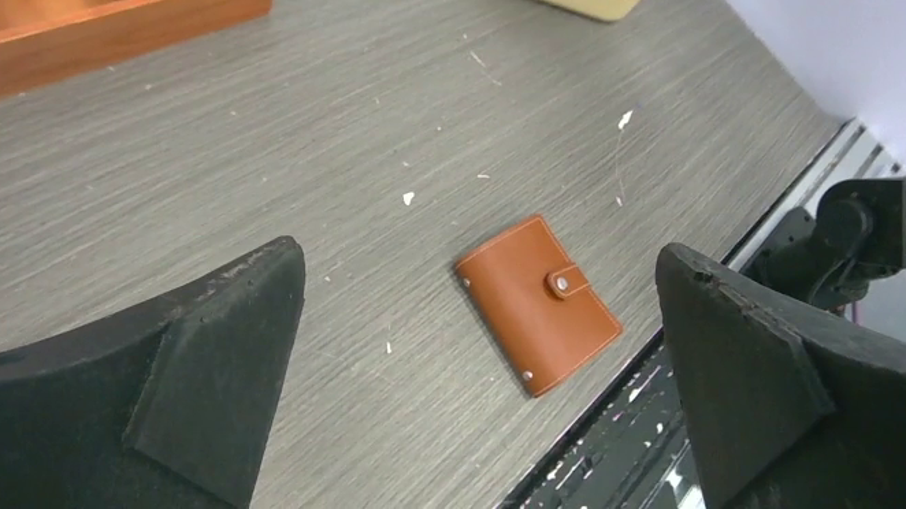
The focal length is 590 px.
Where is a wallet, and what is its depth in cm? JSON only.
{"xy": [550, 320], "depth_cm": 39.4}
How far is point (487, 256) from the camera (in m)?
0.400
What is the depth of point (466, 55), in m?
0.504
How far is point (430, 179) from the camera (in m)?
0.435
